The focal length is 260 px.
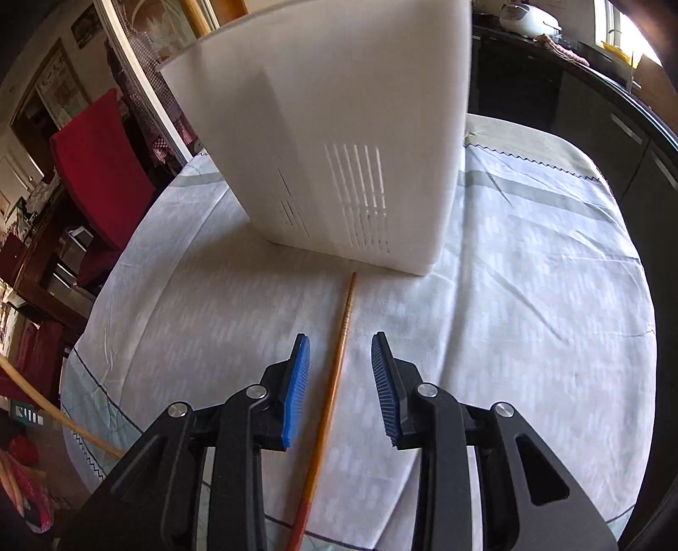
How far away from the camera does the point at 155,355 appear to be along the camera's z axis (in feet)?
0.570

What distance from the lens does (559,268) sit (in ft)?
0.463

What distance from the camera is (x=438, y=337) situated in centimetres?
14.2

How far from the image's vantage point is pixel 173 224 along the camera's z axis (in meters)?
0.258

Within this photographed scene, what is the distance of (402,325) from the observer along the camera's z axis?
15.0cm

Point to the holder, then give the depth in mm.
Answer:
(339, 127), 86 mm

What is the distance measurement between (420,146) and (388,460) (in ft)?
0.482

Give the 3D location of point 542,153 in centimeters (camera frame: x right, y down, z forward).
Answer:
(23.9, -14.7, 20.5)

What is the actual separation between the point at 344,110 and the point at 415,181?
1.57 inches

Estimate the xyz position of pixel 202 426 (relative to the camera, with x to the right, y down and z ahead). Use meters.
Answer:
(-0.043, 0.047, 0.066)

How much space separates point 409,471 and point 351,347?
0.081 meters

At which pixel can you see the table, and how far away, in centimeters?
[530, 296], 13.8 centimeters

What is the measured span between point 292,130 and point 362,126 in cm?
3.1

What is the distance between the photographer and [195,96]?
8.7cm

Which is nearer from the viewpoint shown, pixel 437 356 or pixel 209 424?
pixel 209 424

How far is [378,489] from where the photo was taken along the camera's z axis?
10.5 centimetres

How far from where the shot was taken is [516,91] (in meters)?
0.670

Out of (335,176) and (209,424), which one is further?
(335,176)
